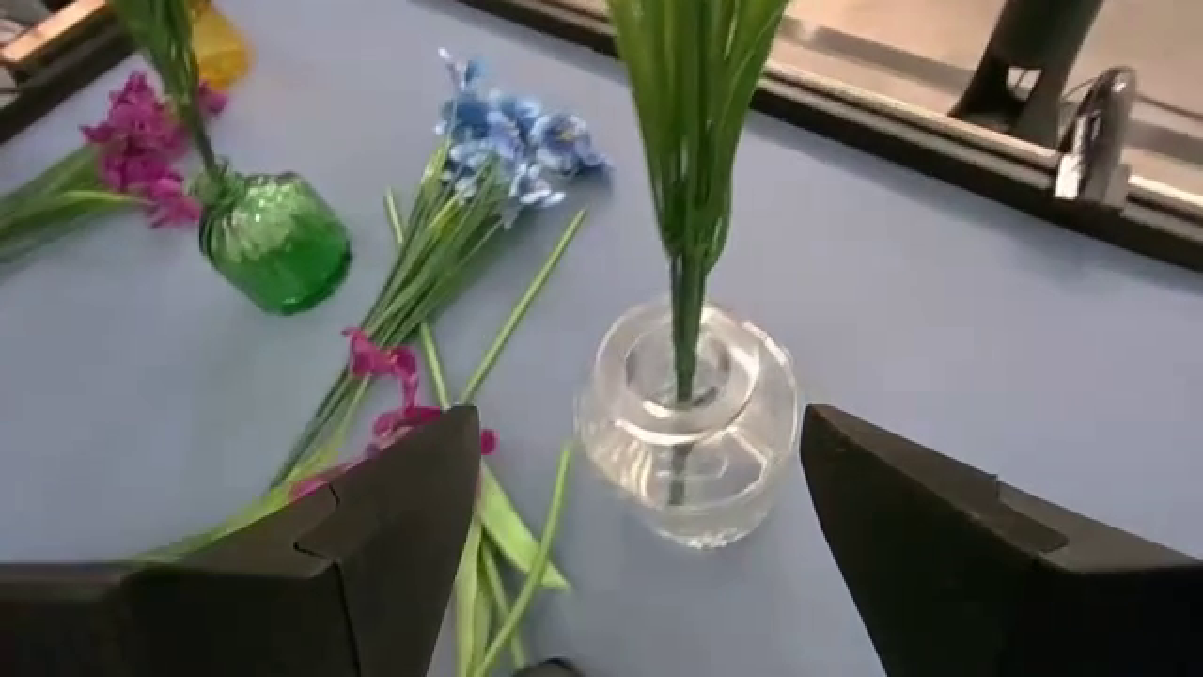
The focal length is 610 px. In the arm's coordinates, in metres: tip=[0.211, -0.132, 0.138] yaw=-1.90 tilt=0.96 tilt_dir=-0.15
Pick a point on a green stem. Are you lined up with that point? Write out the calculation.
Green stem: at (578, 219)
Going straight down, the gripper lands at: (718, 584)
Gap right in the image ~ -0.056 m
Gap up in the image ~ 0.187 m
Image right, in the arm's axes = (cos(yaw), sin(yaw)) = (cos(-1.90), sin(-1.90)) = (-0.323, -0.946)
Image up, in the arm's axes = (-sin(yaw), cos(yaw)) = (0.946, -0.323)
Move = gap right * image right + gap up * image up = -0.056 * (-0.323, -0.946) + 0.187 * (0.946, -0.323) = (0.195, -0.007) m
New position = tip + move = (0.211, -0.132) + (0.195, -0.007) = (0.406, -0.139) m
Distance to move = sqrt(0.195**2 + (-0.007)**2) = 0.195 m
Lined up (within 0.02 m)? 0.195 >= 0.02, so no
